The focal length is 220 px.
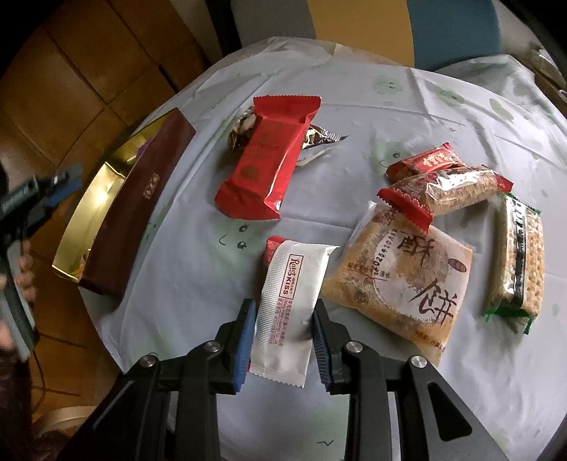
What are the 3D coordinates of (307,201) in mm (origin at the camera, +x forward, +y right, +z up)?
(163, 20, 35)

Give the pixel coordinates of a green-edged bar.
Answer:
(517, 262)

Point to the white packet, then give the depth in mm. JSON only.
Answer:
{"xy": [291, 301], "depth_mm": 110}

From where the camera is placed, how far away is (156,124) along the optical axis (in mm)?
276

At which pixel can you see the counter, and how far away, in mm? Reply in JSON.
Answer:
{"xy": [198, 284], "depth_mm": 158}

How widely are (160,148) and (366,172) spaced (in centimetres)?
24.1

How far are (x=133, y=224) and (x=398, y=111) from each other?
0.32 metres

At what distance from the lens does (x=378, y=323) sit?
0.10 metres

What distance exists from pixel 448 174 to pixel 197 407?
7.11 inches

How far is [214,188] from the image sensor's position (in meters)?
0.20

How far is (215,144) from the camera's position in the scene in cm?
24.2

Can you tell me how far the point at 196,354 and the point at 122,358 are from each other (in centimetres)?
16.7

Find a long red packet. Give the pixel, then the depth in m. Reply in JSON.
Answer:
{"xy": [269, 156], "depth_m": 0.153}

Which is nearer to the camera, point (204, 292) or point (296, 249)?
point (296, 249)

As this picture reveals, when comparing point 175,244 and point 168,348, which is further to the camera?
point 175,244

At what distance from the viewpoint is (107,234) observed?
0.545 feet

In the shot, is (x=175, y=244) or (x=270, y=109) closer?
(x=270, y=109)

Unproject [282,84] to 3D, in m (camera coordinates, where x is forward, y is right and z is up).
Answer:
(0.277, 0.003, 0.262)

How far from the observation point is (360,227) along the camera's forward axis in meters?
0.14

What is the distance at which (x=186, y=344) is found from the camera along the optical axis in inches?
5.46

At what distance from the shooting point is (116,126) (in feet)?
2.38

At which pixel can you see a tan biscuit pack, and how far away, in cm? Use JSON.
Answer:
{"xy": [400, 280], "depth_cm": 9.9}
